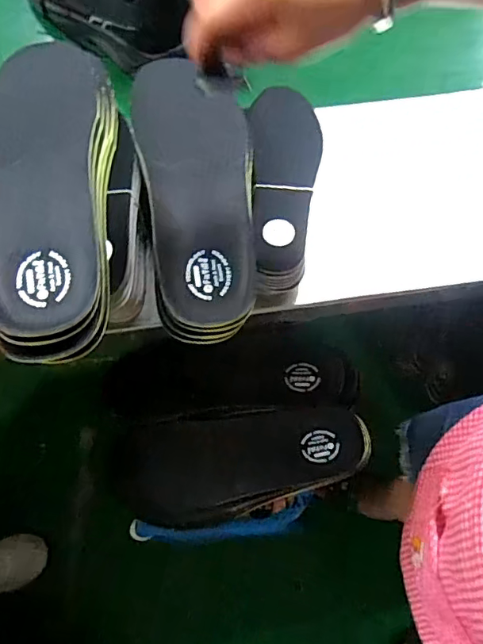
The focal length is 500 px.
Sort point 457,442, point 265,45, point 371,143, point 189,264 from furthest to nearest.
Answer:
point 371,143, point 457,442, point 189,264, point 265,45

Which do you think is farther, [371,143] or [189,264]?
[371,143]

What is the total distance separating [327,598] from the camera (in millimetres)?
1079

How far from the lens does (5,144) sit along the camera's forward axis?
382 mm

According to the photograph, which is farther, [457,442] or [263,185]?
[457,442]

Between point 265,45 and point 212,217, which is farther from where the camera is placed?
point 212,217

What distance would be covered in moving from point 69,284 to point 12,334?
0.05 m

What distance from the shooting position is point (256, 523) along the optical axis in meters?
0.63

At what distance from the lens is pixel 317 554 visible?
3.570 feet

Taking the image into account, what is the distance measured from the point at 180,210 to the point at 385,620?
96.8 cm

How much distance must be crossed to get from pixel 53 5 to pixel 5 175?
37.2cm

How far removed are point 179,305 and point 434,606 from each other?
1.337ft

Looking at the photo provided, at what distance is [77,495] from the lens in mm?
1217

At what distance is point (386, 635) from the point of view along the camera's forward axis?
1040 mm

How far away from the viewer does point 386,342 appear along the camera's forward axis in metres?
1.09

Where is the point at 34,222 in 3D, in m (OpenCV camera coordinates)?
(-0.149, -0.072, 0.350)

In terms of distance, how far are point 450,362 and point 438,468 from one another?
595 mm

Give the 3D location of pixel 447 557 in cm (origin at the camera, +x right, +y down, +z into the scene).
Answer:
(18.7, 21.4, 47.5)

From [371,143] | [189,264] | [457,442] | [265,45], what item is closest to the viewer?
[265,45]

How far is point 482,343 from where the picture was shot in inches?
41.47

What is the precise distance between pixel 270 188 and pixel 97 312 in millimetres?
217

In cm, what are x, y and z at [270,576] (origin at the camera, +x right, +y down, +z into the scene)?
(6.1, 55.8, 113.5)

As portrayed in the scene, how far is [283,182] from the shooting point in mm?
464
